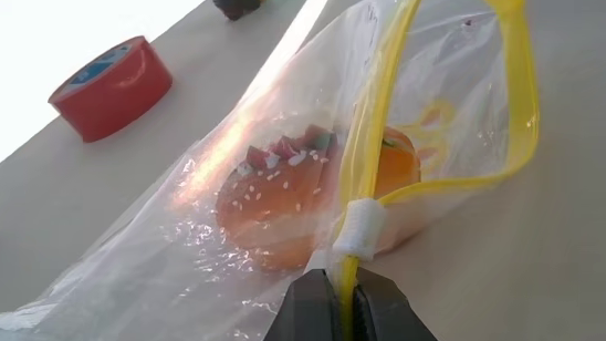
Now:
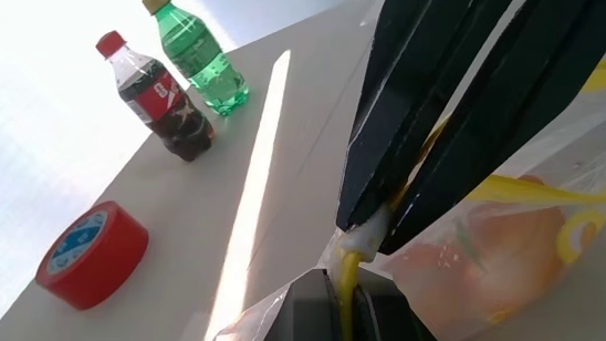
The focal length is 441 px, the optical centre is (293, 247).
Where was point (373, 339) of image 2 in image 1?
on the gripper
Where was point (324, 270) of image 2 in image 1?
on the gripper
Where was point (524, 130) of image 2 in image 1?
on the gripper
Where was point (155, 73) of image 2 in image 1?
out of view
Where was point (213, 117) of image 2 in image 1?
out of view
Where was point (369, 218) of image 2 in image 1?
moved
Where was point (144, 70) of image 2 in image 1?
out of view
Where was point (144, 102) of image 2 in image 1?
out of view
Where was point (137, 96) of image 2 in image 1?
out of view
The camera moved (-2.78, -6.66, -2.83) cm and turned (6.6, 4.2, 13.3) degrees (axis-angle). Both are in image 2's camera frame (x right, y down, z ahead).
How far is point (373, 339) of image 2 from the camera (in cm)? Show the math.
Match in image 1: it moves with the camera, so can't triangulate
Depth ≈ 6.8 cm
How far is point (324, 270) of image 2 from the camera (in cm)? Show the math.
Match in image 1: it moves with the camera, so can't triangulate
Depth ≈ 8.4 cm
